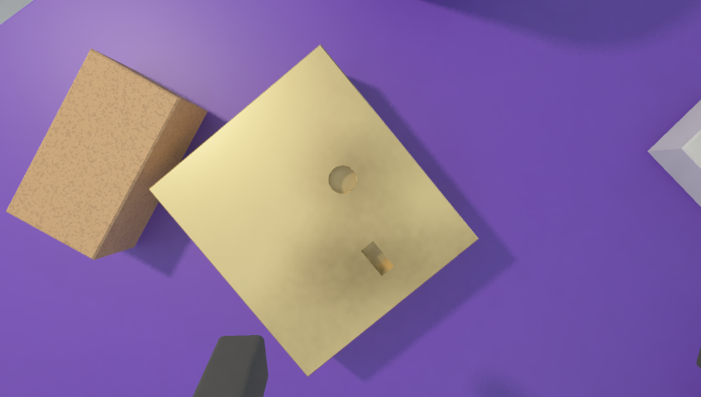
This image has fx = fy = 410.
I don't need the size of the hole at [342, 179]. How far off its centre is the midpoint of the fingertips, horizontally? 5.1 centimeters
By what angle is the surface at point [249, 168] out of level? 0°
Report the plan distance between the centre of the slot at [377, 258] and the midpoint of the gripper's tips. 2.0 centimeters
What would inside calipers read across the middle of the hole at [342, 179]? 1.1 centimeters
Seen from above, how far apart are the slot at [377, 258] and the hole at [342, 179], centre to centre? 3.5 centimeters
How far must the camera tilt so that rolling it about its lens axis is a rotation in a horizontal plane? 3°
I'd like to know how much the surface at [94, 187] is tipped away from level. 0°
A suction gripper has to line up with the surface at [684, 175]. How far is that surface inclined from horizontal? 90°
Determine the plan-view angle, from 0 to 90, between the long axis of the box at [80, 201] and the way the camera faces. 26°
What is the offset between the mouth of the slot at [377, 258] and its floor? 0.9 centimeters
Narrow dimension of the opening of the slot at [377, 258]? 0.6 centimeters
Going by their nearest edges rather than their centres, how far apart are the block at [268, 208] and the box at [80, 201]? 0.7 centimeters
